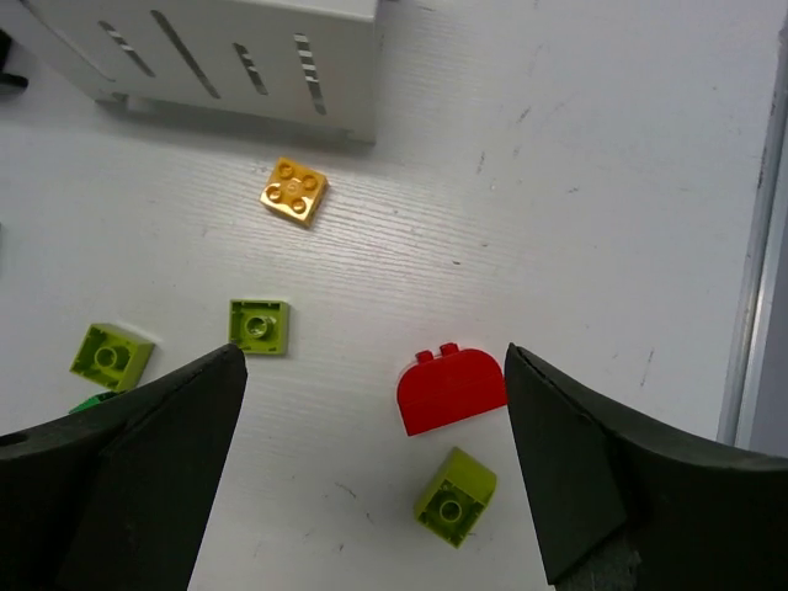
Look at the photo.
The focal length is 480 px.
<question>Trading the positions of the yellow square brick seen at (293, 191) and the red arched lego seen at (456, 387), which of them, the red arched lego seen at (456, 387) or the yellow square brick seen at (293, 191), moves to the left?</question>
<answer>The red arched lego.</answer>
<question>Putting the small lime plastic brick seen at (259, 320) into the spot the red arched lego seen at (456, 387) currently occupies means moving it which way in the image, left or right?</question>
<answer>Right.</answer>
<question>Does the left half of the photo contain less or more of the small lime plastic brick seen at (259, 320) than the right half?</question>
<answer>More.</answer>
